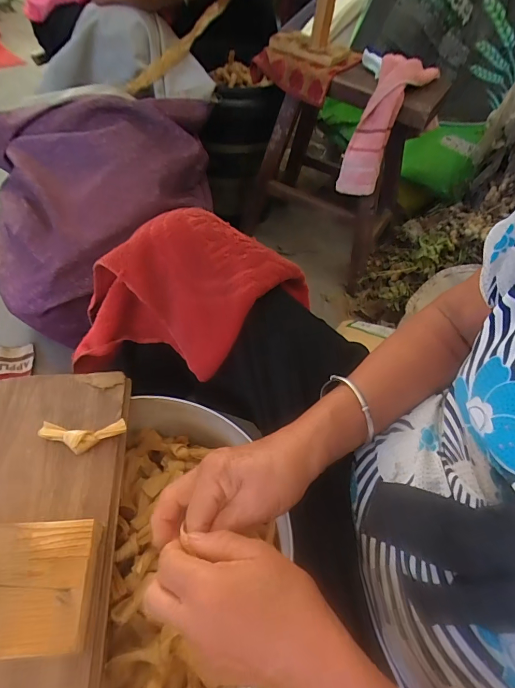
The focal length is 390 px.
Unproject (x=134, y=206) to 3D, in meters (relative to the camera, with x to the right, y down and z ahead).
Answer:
(-0.184, -0.205, 0.584)

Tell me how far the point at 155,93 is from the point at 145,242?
1.650ft

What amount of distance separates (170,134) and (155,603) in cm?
66.3

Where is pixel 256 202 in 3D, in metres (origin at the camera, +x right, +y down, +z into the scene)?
(-0.003, -0.378, 1.043)

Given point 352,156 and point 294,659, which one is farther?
point 352,156

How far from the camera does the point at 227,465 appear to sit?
0.297 m

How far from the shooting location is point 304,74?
2.515 feet

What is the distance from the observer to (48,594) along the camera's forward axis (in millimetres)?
294

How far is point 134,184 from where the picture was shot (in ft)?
1.916

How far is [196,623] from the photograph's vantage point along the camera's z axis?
0.234 meters

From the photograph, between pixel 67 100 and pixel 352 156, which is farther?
pixel 352 156

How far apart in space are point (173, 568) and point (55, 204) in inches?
20.35

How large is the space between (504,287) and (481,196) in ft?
2.921

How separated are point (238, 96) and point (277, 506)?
2.633ft

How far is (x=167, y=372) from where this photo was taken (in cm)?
50.4

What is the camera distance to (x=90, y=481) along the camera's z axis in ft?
1.211

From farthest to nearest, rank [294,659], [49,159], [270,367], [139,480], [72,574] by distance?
[49,159] → [270,367] → [139,480] → [72,574] → [294,659]

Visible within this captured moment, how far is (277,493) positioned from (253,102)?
31.81 inches

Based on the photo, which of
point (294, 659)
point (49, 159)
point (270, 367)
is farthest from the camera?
point (49, 159)

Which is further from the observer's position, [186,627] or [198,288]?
[198,288]

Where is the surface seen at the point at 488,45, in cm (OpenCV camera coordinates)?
(59.3, -76.6, 100.4)

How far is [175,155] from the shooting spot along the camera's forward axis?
2.135 feet

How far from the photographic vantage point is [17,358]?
783mm
